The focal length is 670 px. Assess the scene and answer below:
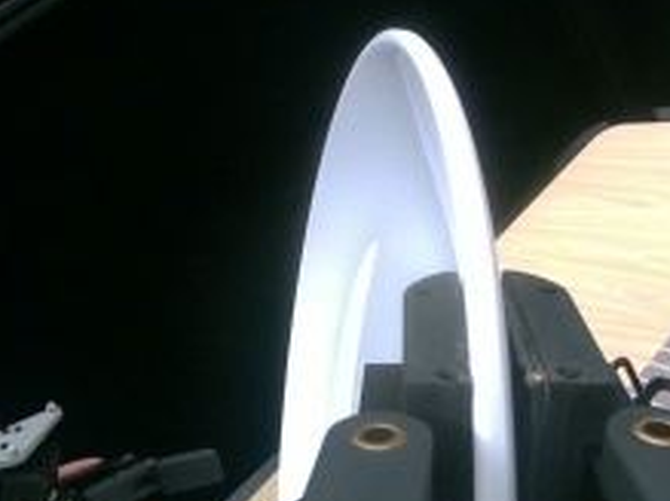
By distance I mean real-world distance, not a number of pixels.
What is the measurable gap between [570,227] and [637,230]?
0.223 feet

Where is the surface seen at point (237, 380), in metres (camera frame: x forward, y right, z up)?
(1.293, -0.183, -0.250)

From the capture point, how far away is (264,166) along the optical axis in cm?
128.5

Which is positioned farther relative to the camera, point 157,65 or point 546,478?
point 157,65

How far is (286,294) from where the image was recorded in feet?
4.355

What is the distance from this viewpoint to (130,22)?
45.12 inches

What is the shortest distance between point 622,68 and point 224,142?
95.3cm

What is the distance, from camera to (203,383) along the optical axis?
1262 mm

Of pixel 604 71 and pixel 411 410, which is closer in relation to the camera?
pixel 411 410

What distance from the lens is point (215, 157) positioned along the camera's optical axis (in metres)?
1.240

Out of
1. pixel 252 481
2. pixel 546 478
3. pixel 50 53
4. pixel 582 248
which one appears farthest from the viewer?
pixel 252 481

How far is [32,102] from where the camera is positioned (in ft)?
3.585

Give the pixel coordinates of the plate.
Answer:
(390, 197)

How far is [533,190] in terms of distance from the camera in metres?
1.599

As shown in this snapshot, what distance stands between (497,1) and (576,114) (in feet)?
1.158

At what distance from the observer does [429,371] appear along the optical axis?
0.082m

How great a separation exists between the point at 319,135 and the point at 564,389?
50.35 inches

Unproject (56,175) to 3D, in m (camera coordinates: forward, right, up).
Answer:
(1.122, -0.437, 0.117)
